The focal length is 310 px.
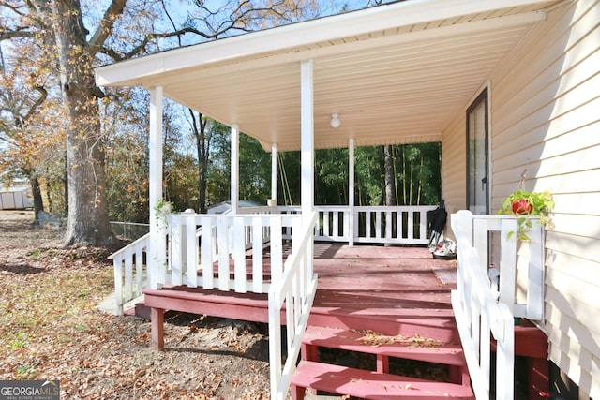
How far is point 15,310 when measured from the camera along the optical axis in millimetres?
4145

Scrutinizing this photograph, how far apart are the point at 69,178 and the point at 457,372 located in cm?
827

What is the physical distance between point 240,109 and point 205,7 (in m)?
7.20

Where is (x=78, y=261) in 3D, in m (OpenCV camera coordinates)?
(-4.79, 1.34, 6.60)

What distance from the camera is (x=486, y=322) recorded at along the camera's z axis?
1530 millimetres

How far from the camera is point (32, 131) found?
25.9ft

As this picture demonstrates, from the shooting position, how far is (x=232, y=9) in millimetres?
10000

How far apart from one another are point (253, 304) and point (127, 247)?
2.05 metres

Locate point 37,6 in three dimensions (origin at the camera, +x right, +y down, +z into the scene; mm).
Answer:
(-5877, -4352, 6852)

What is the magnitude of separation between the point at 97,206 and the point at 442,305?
298 inches

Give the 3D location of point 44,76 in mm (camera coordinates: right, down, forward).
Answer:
(-6696, -3244, 8008)

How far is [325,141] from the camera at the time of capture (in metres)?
6.80

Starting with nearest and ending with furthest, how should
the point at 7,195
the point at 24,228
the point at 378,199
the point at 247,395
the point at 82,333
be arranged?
the point at 247,395
the point at 82,333
the point at 378,199
the point at 24,228
the point at 7,195

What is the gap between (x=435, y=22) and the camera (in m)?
2.32

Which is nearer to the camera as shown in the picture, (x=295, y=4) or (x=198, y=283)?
(x=198, y=283)

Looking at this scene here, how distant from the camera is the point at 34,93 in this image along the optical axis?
9094 millimetres

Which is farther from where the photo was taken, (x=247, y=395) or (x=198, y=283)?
(x=198, y=283)

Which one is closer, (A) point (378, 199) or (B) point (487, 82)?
(B) point (487, 82)

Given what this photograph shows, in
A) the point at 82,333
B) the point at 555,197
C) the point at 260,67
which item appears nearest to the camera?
the point at 555,197

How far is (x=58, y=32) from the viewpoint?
22.1 ft

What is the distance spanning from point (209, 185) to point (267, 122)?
9.76m

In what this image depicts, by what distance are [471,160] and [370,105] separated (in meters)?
1.57

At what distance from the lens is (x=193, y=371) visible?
9.34 feet
